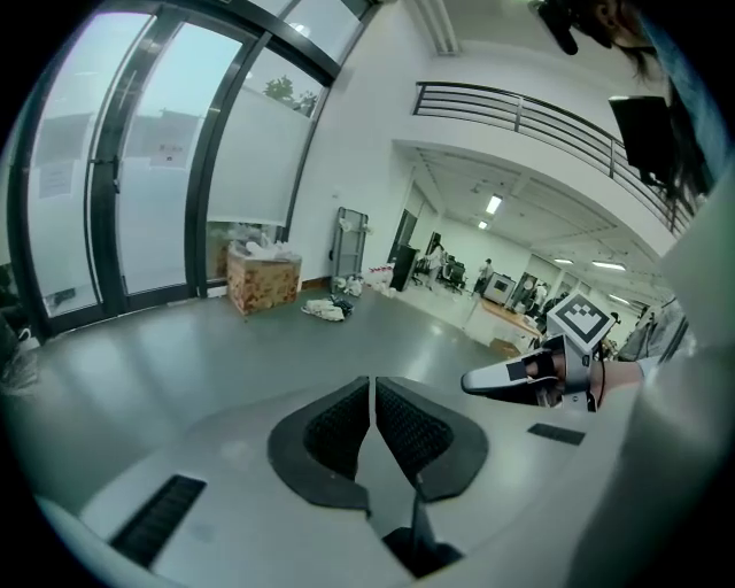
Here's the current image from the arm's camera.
Question: Does the surface at <265, 356> lie farther from the camera than the surface at <320, 250>? Answer yes or no.
Answer: no

Question: Which of these is closer to the viewer: the surface at <276, 246> or the surface at <288, 358>?
Answer: The surface at <288, 358> is nearer.

Question: distance from camera to the surface at <289, 277>?
Answer: Maybe 5.2ft.

Question: Depth of the surface at <285, 176> from the viewer?
Answer: It's roughly 4.9ft from the lens.

Question: So how far away from us is the surface at <326, 245> in this picture?
Answer: Around 6.8ft.

Question: How far does the surface at <288, 358> sit from the surface at <320, 250>?
Answer: Just about 4.5ft.

Question: How far is the surface at <326, 245> away from the surface at <265, 356>?
Answer: It's about 4.9ft.

